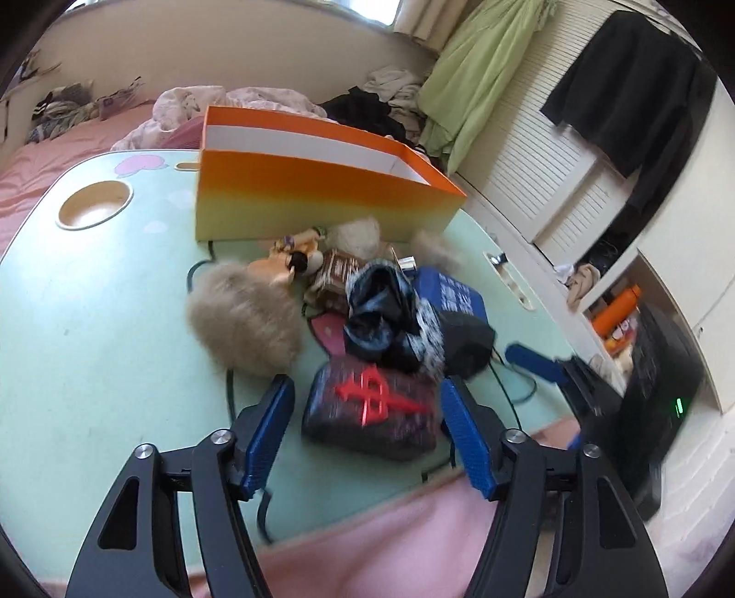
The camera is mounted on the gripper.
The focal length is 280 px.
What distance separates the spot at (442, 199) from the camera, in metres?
0.243
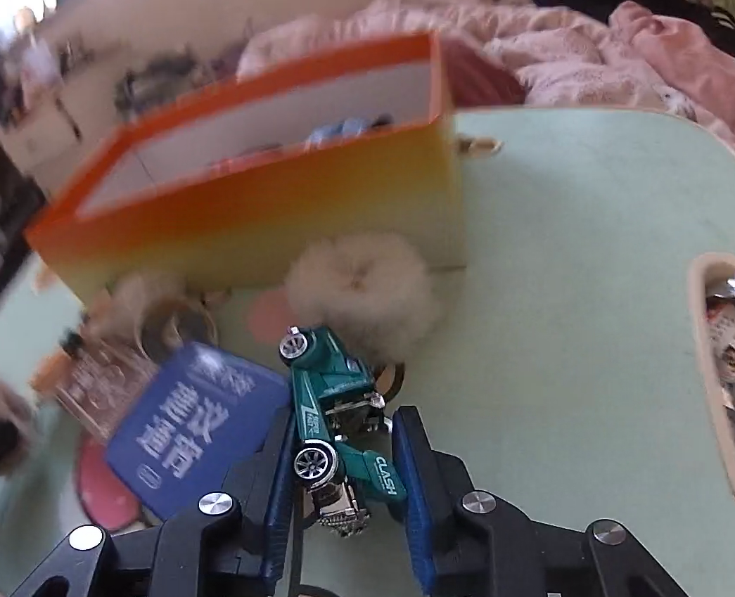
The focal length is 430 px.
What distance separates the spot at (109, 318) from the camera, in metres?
0.188
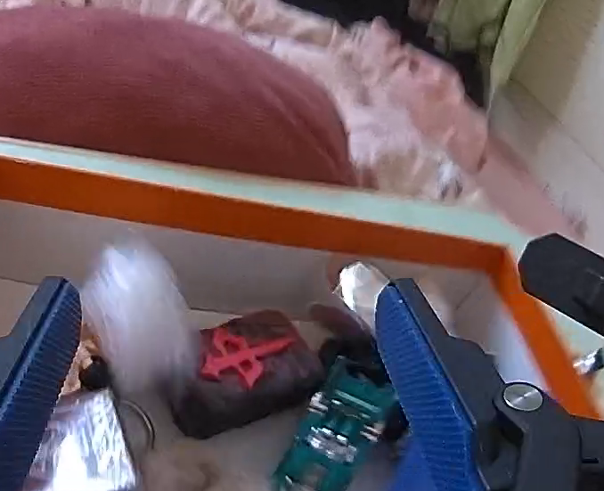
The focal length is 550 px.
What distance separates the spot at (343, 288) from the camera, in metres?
0.227
